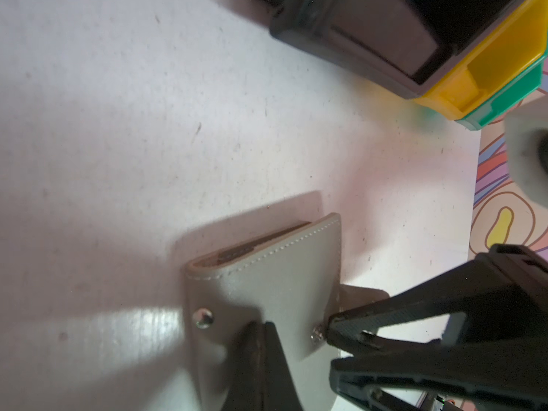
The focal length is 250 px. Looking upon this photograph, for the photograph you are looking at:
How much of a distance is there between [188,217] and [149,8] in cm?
5.8

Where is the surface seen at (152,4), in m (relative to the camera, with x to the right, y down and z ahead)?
(-0.034, -0.053, 0.066)

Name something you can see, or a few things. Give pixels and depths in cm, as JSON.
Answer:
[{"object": "snap stud", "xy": [203, 319], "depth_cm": 8.3}]

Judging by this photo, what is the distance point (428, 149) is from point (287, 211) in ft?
0.785

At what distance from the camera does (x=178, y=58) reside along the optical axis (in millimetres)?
73

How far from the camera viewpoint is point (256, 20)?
91 mm

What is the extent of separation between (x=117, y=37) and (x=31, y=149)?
0.110 ft

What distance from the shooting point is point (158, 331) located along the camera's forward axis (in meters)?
0.082

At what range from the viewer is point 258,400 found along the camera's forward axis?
0.063 metres

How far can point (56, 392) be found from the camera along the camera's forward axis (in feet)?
0.208

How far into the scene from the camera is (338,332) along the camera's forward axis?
0.139m

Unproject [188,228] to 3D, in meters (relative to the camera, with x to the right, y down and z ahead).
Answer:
(-0.029, 0.007, 0.084)

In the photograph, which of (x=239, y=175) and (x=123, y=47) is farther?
(x=239, y=175)

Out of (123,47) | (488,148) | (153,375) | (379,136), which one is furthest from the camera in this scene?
(488,148)

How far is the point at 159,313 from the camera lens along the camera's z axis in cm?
8.1

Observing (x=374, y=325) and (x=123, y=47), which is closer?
(x=123, y=47)

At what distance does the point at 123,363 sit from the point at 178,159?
6.1cm

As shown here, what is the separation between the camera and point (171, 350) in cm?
8.6
